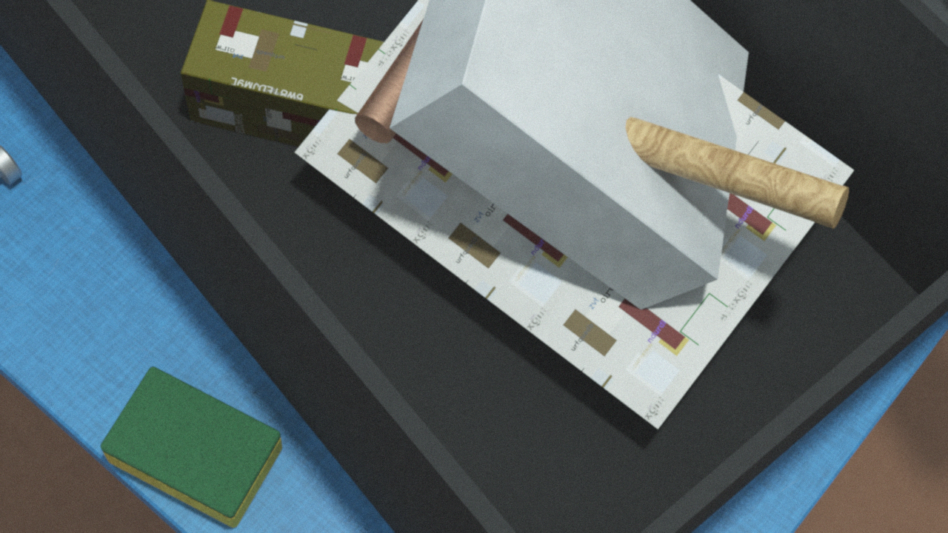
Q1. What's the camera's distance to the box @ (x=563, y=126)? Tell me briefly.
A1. About 83 cm from the camera.

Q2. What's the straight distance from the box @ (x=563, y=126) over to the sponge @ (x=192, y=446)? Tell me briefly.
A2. 31 cm or so.

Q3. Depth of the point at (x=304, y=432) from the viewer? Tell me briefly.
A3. Roughly 94 cm from the viewpoint.

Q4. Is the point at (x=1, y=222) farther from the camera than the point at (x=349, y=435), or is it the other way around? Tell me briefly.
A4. The point at (x=1, y=222) is farther.

